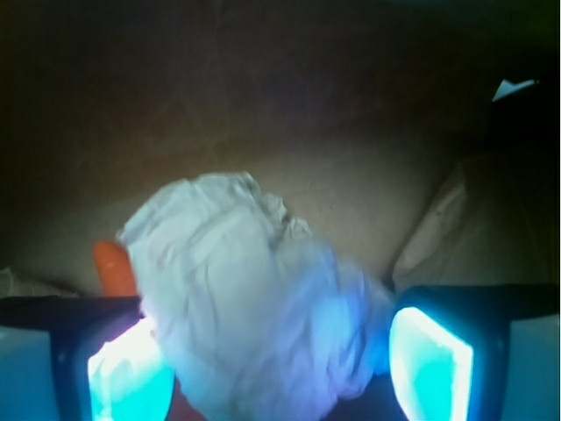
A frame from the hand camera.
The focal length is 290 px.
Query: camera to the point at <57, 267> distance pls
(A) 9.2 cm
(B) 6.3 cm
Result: A
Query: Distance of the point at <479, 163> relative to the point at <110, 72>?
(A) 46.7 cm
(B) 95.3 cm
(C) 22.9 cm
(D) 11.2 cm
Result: D
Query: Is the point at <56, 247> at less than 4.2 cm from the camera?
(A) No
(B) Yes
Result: A
